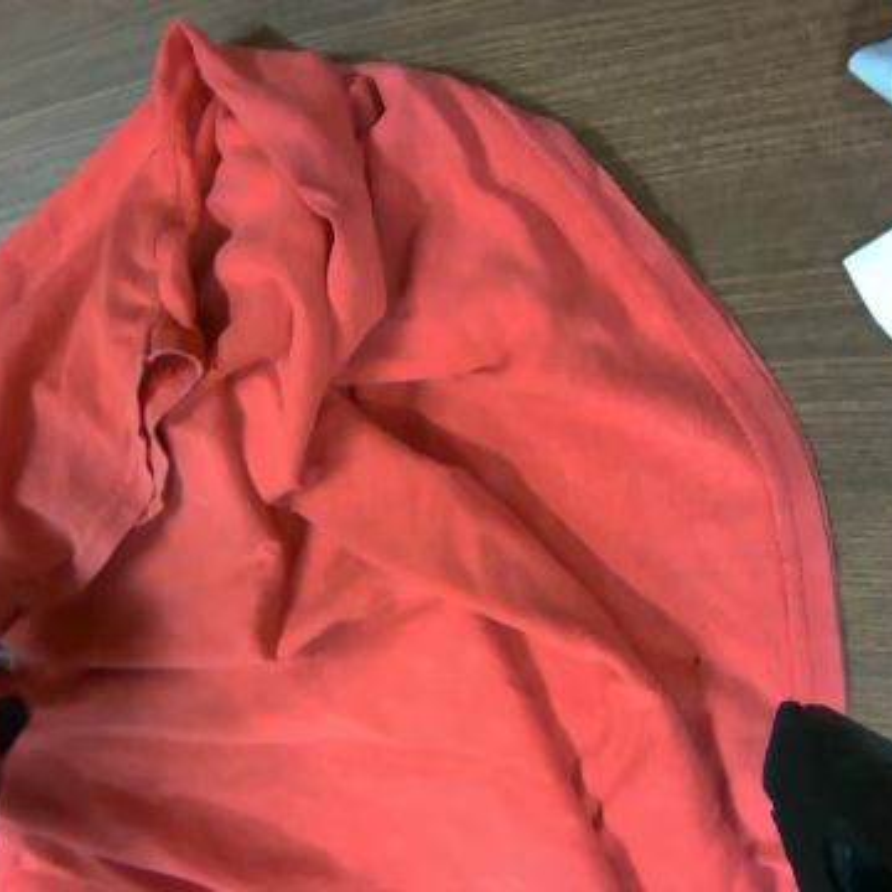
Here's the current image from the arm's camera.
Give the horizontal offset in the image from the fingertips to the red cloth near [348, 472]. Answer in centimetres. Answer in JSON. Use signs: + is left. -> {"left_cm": 2.0}
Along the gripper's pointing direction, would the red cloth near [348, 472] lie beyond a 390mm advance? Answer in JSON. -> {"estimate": false}
